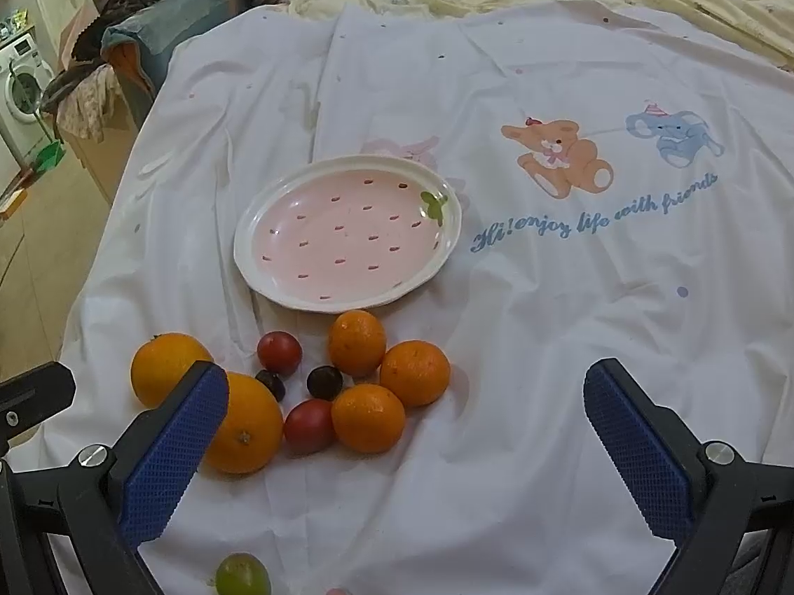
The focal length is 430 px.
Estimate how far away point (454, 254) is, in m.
0.353
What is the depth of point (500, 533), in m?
0.179
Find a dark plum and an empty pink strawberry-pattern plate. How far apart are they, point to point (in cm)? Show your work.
Dark plum: pixel (324, 381), depth ≈ 27.2 cm
Empty pink strawberry-pattern plate: pixel (351, 238), depth ≈ 39.0 cm
Offset across the image ≈ 9.6 cm
Depth offset = 39.0 - 27.2 = 11.8 cm
Distance = √(offset across the image² + depth offset²) = √(9.6² + 11.8²) = 15.2 cm
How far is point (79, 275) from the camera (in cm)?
115.4
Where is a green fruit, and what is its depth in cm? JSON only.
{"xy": [242, 581], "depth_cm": 15.4}
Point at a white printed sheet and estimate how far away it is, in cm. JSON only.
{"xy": [635, 308], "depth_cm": 28.9}
